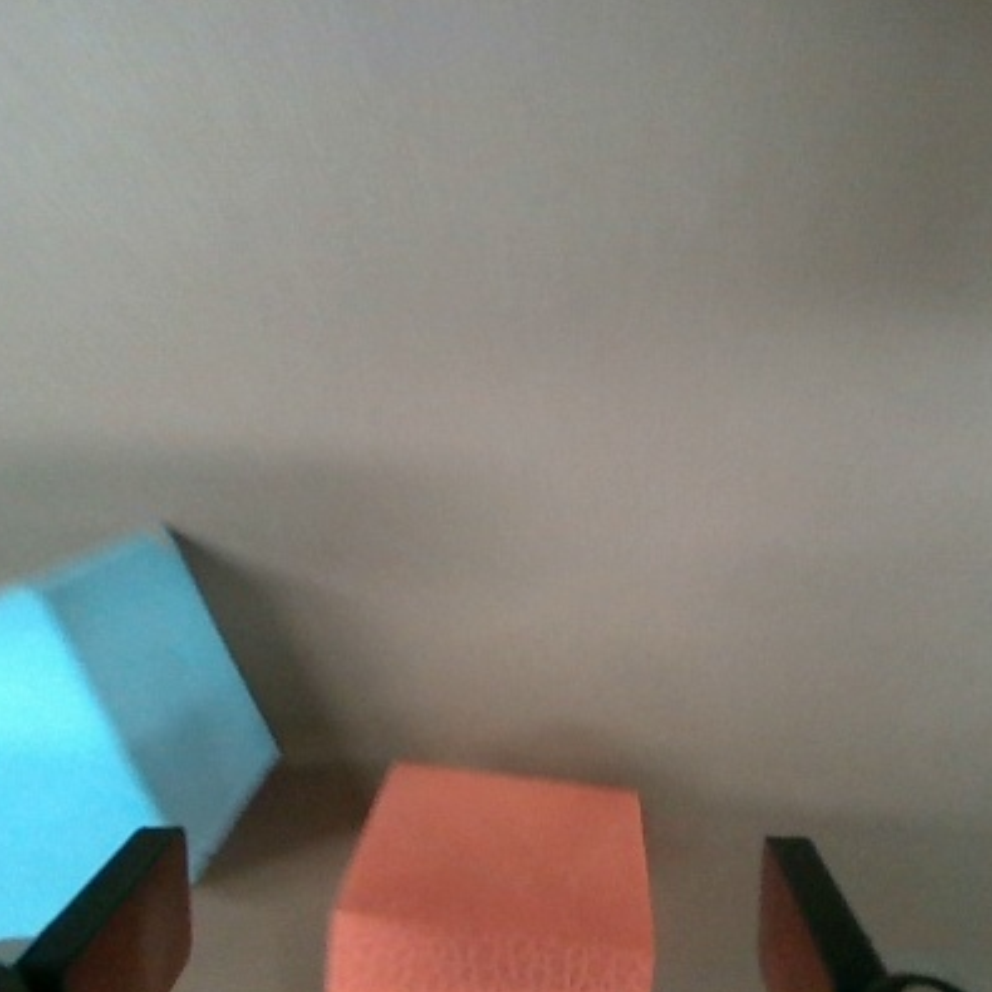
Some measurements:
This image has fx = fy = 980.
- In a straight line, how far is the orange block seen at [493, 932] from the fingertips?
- That's about 1.3 cm.
